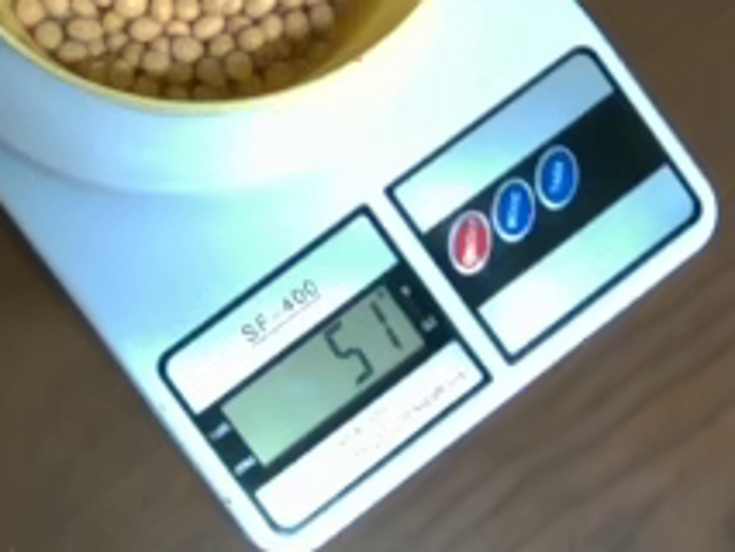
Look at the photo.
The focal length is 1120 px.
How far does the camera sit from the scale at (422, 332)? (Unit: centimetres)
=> 29.2
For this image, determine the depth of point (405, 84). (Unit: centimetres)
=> 29.7
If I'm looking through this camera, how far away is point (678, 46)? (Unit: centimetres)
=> 34.0
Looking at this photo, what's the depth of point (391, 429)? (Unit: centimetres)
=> 28.7
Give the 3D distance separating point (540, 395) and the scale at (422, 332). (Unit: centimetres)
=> 4.3
